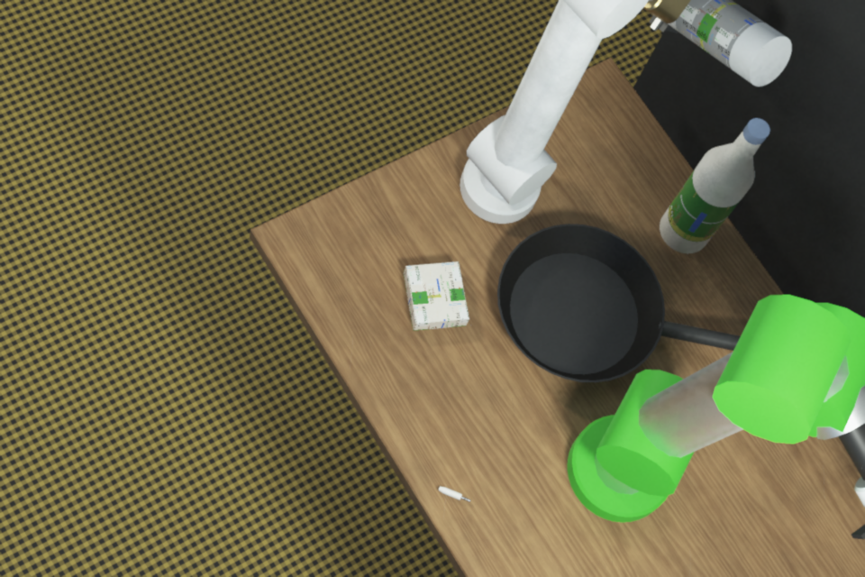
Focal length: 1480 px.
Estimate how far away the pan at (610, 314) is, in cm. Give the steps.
Actual size ≈ 20.7 cm
Endpoints: (559, 376), (650, 267)
Apparent size = sqrt((650 - 559)^2 + (376 - 267)^2) = 142 px
Depth = focal length * actual size / apparent size = 1480 * 20.7 / 142 = 215.7 cm
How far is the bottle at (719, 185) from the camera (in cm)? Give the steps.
Actual size ≈ 7.4 cm
Endpoints: (695, 168), (740, 200)
Apparent size = sqrt((740 - 695)^2 + (200 - 168)^2) = 55 px
Depth = focal length * actual size / apparent size = 1480 * 7.4 / 55 = 199.1 cm
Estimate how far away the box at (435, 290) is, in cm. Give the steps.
Actual size ≈ 9.1 cm
Endpoints: (431, 264), (441, 328)
Apparent size = sqrt((441 - 431)^2 + (328 - 264)^2) = 65 px
Depth = focal length * actual size / apparent size = 1480 * 9.1 / 65 = 207.2 cm
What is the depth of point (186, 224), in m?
2.978
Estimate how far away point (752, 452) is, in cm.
205.3
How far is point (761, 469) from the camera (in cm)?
204.5
